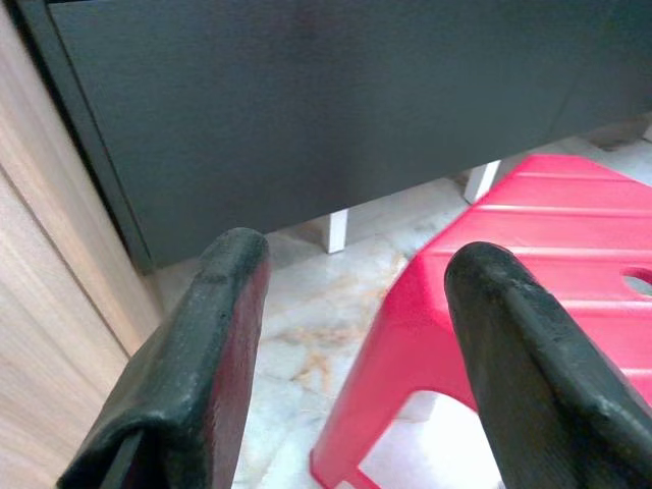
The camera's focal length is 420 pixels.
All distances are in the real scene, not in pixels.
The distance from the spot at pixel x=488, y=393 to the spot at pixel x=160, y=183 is 18.4 inches.
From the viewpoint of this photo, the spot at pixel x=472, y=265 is 3.5 inches away.
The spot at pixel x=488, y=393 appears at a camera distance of 3.1 inches.
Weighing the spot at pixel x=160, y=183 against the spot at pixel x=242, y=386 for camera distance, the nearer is the spot at pixel x=242, y=386.
